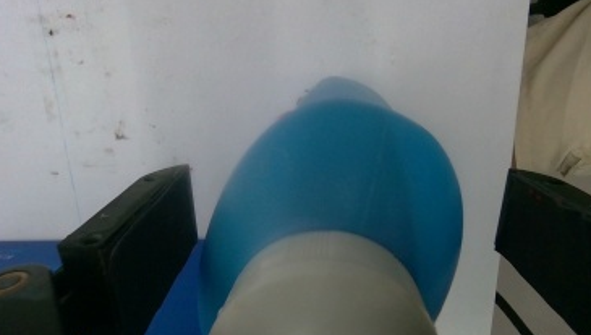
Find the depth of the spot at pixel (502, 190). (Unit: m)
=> 0.214
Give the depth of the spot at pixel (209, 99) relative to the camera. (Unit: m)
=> 0.218
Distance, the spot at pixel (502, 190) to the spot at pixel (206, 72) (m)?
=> 0.197
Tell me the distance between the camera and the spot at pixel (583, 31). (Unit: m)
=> 0.307
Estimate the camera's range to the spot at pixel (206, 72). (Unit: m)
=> 0.214
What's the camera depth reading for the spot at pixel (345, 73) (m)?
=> 0.207
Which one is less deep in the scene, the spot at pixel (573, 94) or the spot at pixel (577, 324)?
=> spot at pixel (577, 324)
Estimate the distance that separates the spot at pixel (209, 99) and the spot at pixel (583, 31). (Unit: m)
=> 0.340
